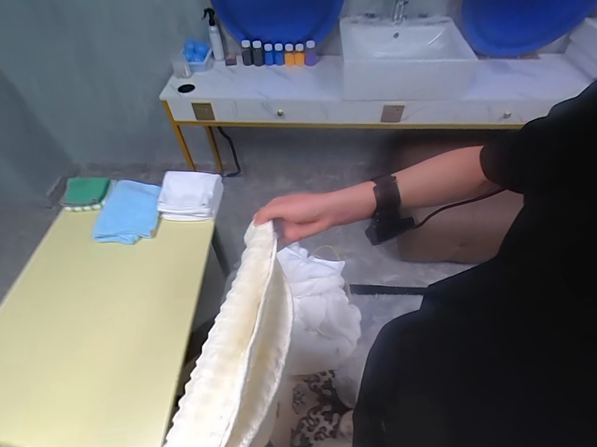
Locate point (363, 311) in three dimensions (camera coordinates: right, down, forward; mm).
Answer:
(335, 452, 1568)

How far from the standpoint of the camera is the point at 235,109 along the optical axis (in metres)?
1.387

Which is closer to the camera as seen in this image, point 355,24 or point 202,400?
point 202,400

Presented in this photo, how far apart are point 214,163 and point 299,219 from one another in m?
1.955

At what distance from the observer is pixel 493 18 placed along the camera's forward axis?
1.357 m

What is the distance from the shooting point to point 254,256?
0.434 meters

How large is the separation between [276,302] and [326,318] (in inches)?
24.88

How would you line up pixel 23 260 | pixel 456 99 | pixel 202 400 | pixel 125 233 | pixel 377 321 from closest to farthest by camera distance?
pixel 202 400 < pixel 125 233 < pixel 456 99 < pixel 377 321 < pixel 23 260

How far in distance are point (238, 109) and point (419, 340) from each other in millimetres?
1288

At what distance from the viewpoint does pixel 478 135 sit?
2039 millimetres

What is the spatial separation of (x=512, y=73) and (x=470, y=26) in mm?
277

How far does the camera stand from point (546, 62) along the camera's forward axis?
52.82 inches

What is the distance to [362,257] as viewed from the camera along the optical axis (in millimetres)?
1745

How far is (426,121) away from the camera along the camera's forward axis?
1367 mm

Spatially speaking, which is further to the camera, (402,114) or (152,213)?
(402,114)

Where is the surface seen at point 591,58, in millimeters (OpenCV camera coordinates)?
(1329, -749, 1381)

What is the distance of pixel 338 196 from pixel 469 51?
1.433m

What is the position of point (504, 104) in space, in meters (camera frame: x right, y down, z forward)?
(0.910, -0.527, 1.343)

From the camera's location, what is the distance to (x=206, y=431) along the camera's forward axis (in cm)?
32.2

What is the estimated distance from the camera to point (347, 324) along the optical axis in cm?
102.5

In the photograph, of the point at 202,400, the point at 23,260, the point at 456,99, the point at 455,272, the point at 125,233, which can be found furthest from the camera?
the point at 23,260

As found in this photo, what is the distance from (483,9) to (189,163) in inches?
65.74

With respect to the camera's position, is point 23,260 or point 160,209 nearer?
point 160,209
